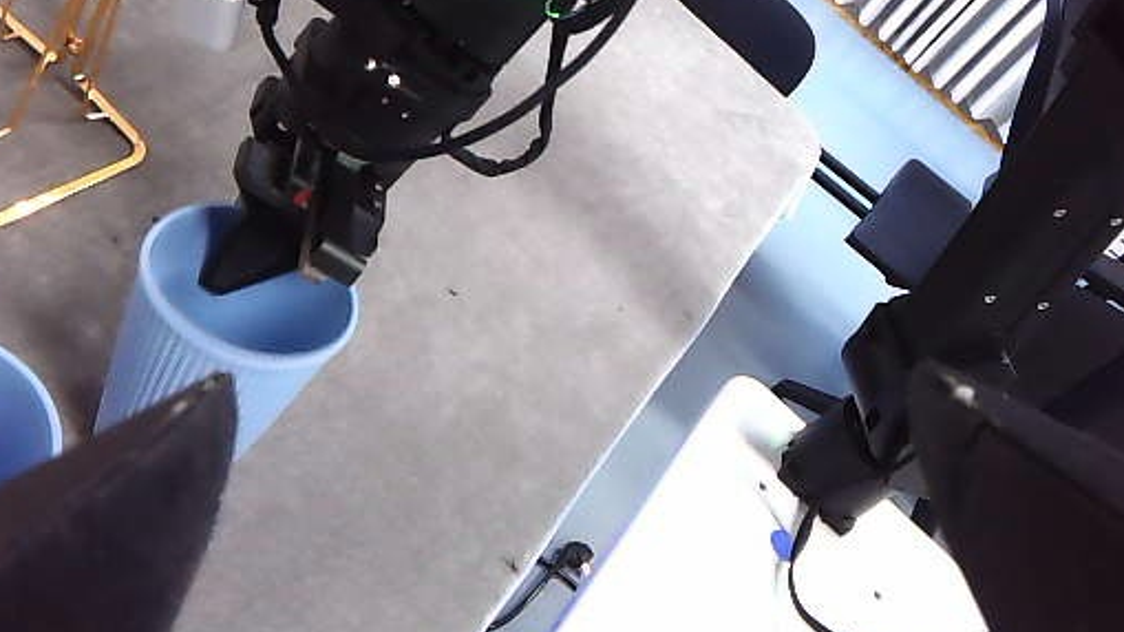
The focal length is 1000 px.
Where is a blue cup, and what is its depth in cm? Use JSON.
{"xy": [266, 317], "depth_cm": 40.6}
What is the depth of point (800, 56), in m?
1.994
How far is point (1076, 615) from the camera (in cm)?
9.8
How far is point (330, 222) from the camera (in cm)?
37.7
